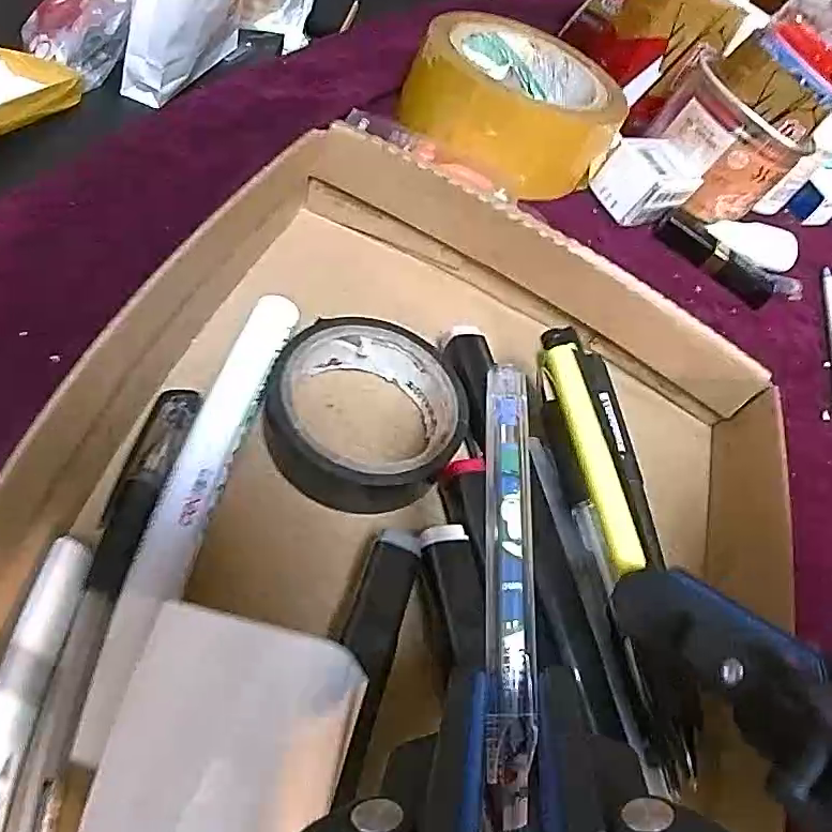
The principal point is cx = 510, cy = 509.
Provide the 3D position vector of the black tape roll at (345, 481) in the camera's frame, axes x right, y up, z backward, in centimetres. (-4.4, 0.8, -17.1)
